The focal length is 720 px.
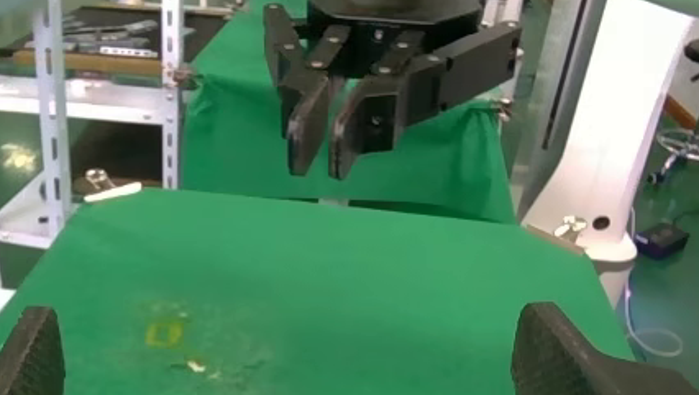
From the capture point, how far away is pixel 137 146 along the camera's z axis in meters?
2.616

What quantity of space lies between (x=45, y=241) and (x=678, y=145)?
275.4 cm

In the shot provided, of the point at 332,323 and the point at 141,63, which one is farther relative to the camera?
the point at 141,63

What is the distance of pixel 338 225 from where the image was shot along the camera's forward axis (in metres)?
0.840

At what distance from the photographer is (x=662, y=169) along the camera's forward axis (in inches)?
123.76

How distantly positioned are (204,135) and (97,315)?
2.373 feet

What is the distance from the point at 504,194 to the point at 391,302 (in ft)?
2.017

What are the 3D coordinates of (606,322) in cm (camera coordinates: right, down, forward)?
(24.9, 12.5, 73.8)

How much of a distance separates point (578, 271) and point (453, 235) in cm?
13.9

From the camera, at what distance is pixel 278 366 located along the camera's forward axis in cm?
60.1

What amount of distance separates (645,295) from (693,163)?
127.9 centimetres

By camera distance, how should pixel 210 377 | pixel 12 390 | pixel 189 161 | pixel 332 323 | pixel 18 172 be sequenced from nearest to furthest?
1. pixel 12 390
2. pixel 210 377
3. pixel 332 323
4. pixel 189 161
5. pixel 18 172

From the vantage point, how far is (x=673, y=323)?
227.2cm

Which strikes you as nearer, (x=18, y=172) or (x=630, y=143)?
(x=630, y=143)

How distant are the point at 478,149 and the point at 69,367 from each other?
2.944 feet

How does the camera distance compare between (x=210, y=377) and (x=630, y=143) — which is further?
(x=630, y=143)

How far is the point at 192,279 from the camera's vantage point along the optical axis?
0.695 meters

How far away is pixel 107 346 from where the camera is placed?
58.8 centimetres

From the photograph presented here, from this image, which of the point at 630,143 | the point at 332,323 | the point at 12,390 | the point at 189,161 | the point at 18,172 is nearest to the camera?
the point at 12,390

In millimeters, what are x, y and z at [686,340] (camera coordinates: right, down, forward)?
(963, 422, 2199)

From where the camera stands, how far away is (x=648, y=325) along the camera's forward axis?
7.358 ft

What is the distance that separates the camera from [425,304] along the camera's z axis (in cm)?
72.0

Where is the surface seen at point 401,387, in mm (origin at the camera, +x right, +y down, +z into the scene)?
(42, 161, 600)
